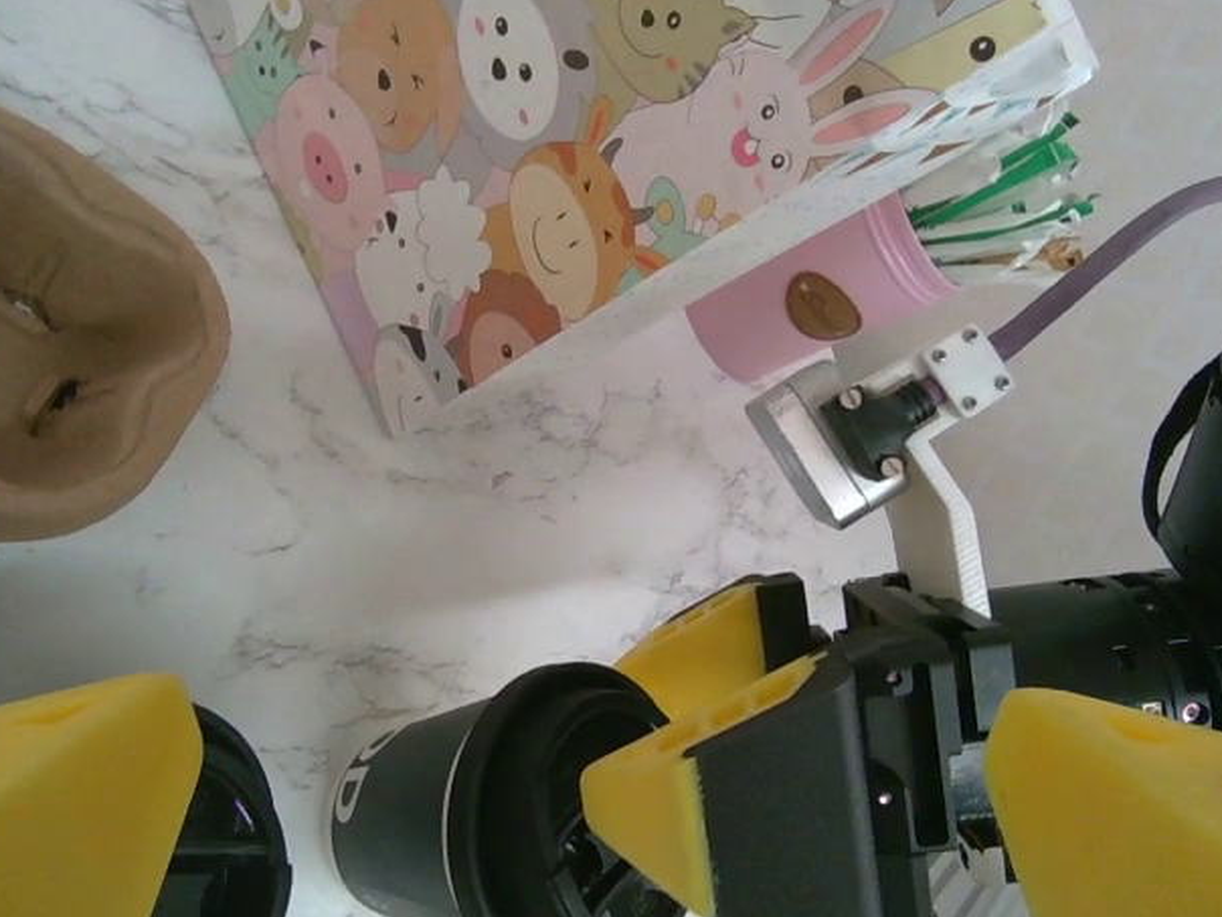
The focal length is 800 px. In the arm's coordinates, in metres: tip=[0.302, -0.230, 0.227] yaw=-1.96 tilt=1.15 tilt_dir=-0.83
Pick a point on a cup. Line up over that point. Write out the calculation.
Cup: at (460, 835)
Going straight down, the gripper lands at: (96, 793)
Gap right in the image: about 0.056 m
Gap up in the image: about -0.010 m
Image right, in the arm's axes = (cos(yaw), sin(yaw)) = (cos(-1.96), sin(-1.96)) = (-0.379, -0.925)
Image up, in the arm's axes = (-sin(yaw), cos(yaw)) = (0.925, -0.379)
Move = gap right * image right + gap up * image up = 0.056 * (-0.379, -0.925) + (-0.010) * (0.925, -0.379) = (-0.030, -0.048) m
Target = tip + move = (0.302, -0.230) + (-0.030, -0.048) = (0.272, -0.278) m
Length of the move = sqrt((-0.030)^2 + (-0.048)^2) = 0.057 m
Lined up already (within 0.02 m)? 0.057 >= 0.02, so no
